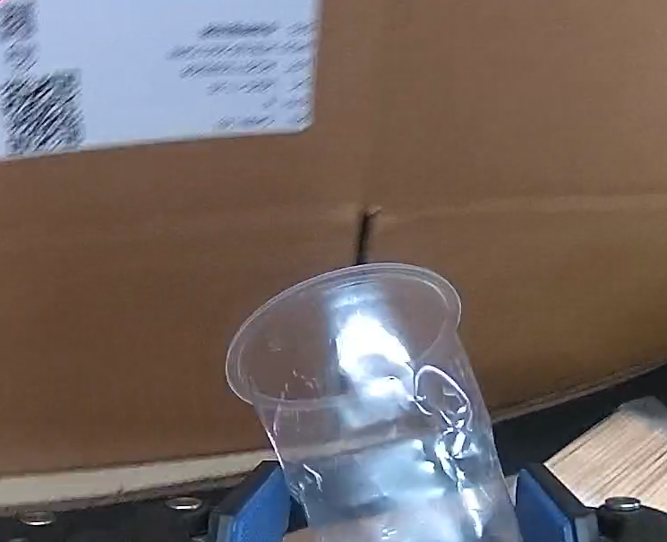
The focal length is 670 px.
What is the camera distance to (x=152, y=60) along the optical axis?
144mm

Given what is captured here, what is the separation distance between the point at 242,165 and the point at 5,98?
6.1 centimetres

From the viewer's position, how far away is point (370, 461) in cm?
12.0

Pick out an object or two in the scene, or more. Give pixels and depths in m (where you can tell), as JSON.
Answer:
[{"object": "clear plastic cup", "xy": [381, 434]}, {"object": "large cardboard box", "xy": [502, 21], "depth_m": 0.162}]

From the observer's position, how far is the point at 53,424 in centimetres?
19.1

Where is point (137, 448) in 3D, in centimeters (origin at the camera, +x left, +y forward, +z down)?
(6.5, 20.7, 5.7)

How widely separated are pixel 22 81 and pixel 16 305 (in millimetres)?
61

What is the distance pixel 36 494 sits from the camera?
0.645ft

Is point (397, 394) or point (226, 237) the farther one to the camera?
point (226, 237)

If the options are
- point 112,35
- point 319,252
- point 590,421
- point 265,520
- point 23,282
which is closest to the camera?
point 265,520

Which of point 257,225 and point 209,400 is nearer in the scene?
point 257,225

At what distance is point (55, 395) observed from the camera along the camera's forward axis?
0.186m

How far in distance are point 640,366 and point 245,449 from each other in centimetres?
16.9

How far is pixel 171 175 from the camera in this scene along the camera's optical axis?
16.1 centimetres

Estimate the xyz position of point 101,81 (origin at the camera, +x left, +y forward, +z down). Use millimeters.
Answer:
(54, 143, -44)

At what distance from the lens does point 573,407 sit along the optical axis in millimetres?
248

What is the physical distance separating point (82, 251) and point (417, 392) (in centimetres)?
9.5

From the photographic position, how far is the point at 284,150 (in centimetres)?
16.7
